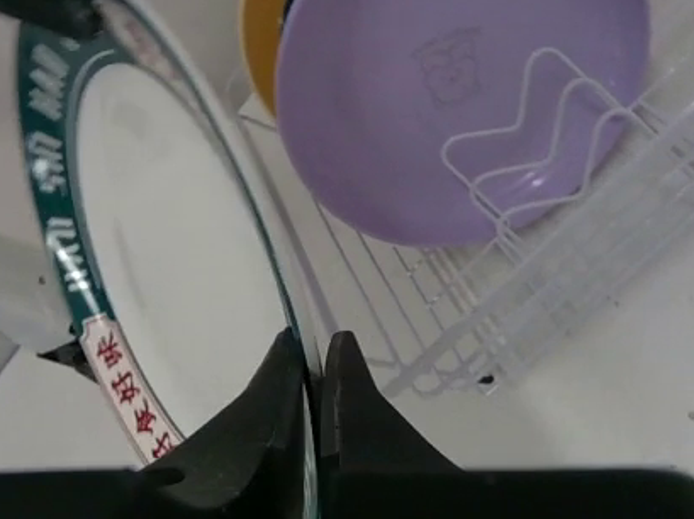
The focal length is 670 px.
Q: How far away does the spot at pixel [5, 353] sit from the point where this was shot? (in millimeters) Digits only.
A: 923
Q: How far away does the spot at pixel [667, 82] sit from the point where this was shot? (in millimeters) Digits only.
A: 383
Q: How far away does the spot at pixel [642, 99] sit from the point where this was shot? (in millimeters) Digits only.
A: 390
Q: How far away does the spot at pixel [352, 362] sit from the point where this was shot? (in millimeters) Digits only.
A: 119
Q: How far away does the spot at pixel [638, 65] sit from the point where this was shot? (in millimeters) Digits only.
A: 339
Q: How far away does the spot at pixel [604, 404] sit from the point where this was shot? (in millimeters) Digits only.
A: 345
